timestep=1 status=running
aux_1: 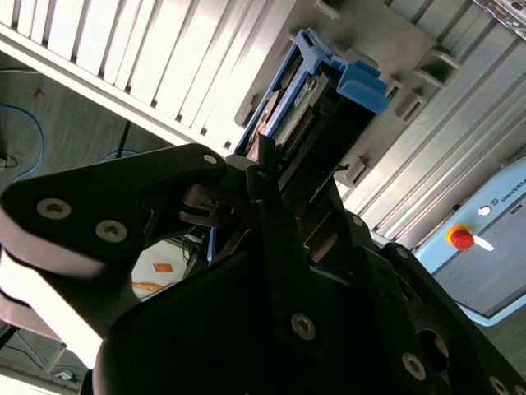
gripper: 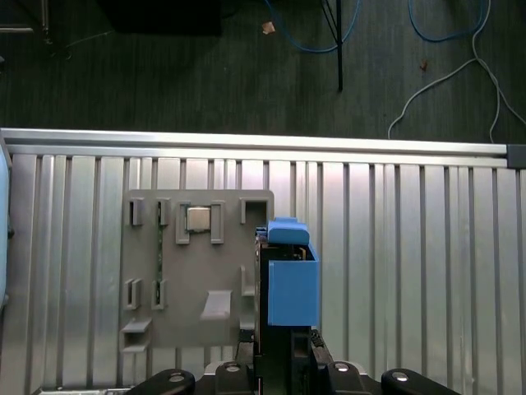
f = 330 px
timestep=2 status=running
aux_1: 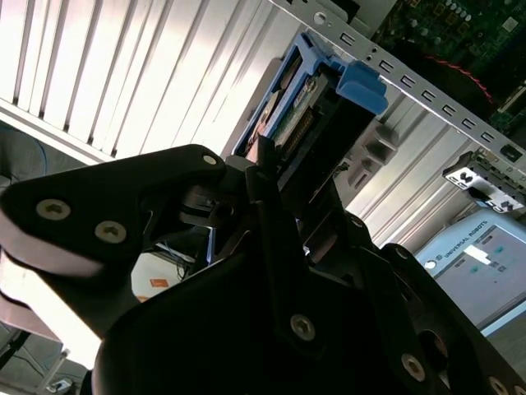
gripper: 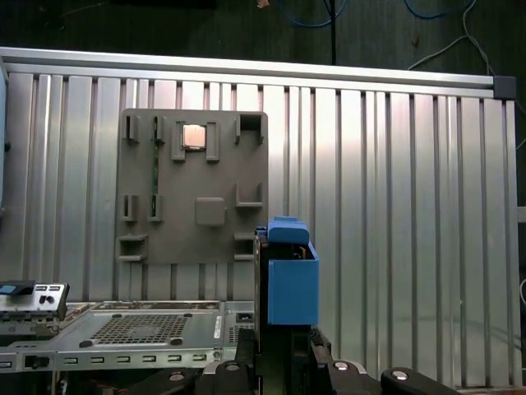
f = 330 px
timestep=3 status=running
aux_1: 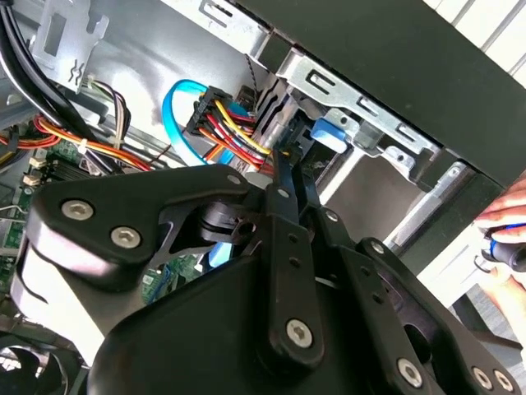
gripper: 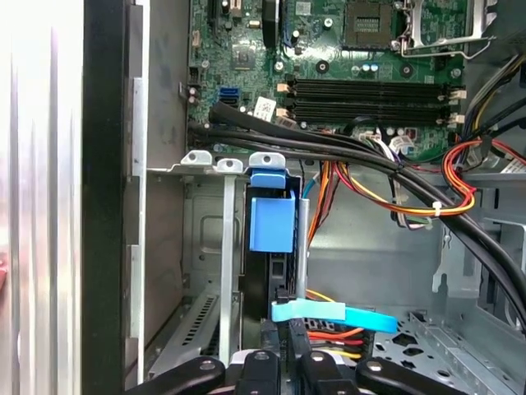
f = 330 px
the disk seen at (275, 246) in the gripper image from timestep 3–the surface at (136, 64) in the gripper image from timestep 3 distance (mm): 107
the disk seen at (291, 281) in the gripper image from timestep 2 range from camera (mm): 124
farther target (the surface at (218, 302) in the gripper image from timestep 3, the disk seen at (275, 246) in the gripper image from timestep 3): surface at (218, 302) in the gripper image from timestep 3
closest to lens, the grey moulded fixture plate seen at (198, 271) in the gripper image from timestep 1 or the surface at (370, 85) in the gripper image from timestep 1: grey moulded fixture plate seen at (198, 271) in the gripper image from timestep 1
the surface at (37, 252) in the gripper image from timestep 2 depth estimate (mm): 439
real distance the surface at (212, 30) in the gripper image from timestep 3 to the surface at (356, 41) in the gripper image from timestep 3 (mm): 130
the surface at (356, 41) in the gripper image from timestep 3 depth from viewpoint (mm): 288
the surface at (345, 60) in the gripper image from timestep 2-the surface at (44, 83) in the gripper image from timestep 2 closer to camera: surface at (44, 83) in the gripper image from timestep 2
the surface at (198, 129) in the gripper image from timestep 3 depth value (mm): 276
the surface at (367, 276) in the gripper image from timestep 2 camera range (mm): 483
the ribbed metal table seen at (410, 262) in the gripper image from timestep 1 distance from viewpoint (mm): 482
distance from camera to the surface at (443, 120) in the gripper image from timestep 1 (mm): 1365
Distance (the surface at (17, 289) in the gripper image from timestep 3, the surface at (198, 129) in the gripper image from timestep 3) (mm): 254
